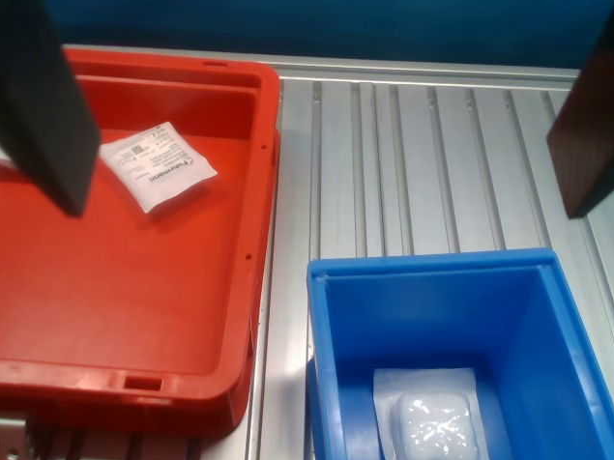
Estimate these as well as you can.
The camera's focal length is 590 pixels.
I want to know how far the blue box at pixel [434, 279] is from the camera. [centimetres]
Estimated at 35.6 cm.
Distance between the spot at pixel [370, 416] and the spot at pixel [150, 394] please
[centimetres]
I get 16.0 cm.
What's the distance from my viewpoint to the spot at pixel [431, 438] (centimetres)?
Approximately 38.2 cm.
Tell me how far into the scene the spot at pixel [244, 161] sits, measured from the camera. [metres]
It's 0.550 m away.
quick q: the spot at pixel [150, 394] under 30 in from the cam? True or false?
True.
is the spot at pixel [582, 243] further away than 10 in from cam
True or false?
True.
